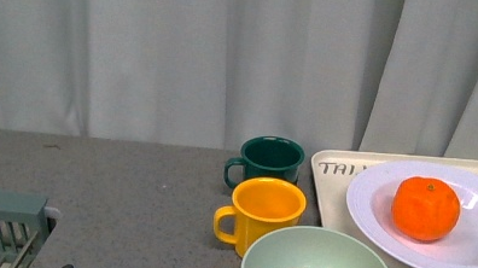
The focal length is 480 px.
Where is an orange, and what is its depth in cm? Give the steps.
Pixel: (425, 209)
Edge pixels: (418, 240), (433, 179)
Apparent span = √((433 − 418)² + (240 − 179)²) = 63 px
Physical span ≈ 7.1 cm
Depth = focal length × physical span ÷ apparent span = 480 × 7.1 ÷ 63 = 54.1 cm
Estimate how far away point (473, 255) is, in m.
0.545
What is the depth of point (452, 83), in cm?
64.5
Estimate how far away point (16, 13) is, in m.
0.626
